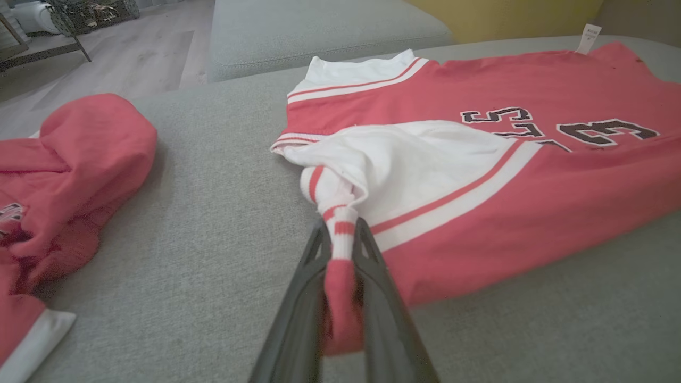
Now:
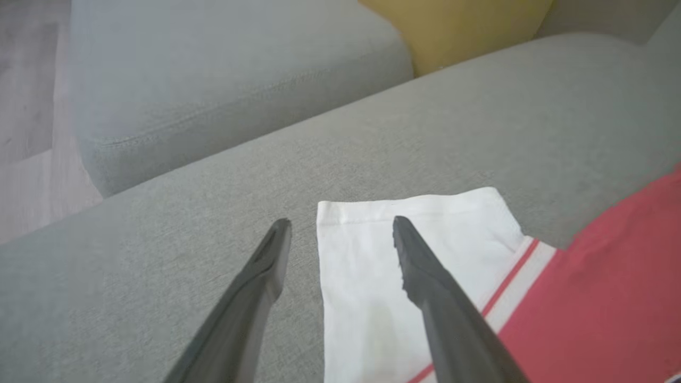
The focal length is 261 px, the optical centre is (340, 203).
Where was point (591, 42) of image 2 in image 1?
[616, 37]
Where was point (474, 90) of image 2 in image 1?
[488, 44]
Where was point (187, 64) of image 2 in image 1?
[289, 28]
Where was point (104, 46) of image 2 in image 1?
[238, 18]
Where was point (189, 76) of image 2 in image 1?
[289, 34]
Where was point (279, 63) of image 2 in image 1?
[351, 33]
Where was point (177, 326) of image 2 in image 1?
[260, 102]
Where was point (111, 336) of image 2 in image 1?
[225, 103]
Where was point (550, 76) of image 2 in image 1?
[558, 43]
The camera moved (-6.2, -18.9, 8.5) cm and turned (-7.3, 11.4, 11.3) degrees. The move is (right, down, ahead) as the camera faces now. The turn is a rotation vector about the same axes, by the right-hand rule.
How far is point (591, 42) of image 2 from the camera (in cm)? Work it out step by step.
In image 1: (616, 37)
Lens distortion: too large to triangulate
Estimated depth ≈ 38.7 cm
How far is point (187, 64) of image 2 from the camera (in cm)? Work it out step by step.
In image 1: (289, 28)
Lens distortion: small
Corrected for the turn = (289, 28) rotated by (7.3, -11.4, -11.3) degrees = (179, -20)
Shift in y = -20 − 64 = -84 px
Pixels from centre = -20 − 203 = -223 px
Depth = (focal length × move down − pixels from centre × move ahead) / shift = (261 × (-18.9) − (-223) × 8.5) / (-84) = (-4932.9 − (-1895.5)) / (-84) = -3037.4 / (-84) = 36.2 cm
